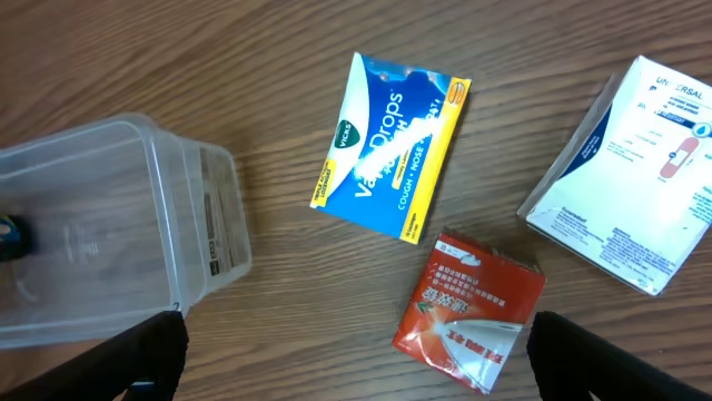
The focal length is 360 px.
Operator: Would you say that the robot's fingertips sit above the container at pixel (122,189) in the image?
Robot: No
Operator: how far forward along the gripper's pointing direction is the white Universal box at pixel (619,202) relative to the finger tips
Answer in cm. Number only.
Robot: 11.2
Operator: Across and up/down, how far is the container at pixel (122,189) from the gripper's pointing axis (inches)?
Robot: 8.8 left / 2.5 down
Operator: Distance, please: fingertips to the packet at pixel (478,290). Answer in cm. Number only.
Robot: 16.0
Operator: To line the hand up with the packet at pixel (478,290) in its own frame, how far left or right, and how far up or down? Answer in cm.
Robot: 8.0 right / 7.8 down
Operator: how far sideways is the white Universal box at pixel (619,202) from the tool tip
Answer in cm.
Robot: 14.9 right
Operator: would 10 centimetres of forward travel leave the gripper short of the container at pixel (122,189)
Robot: Yes
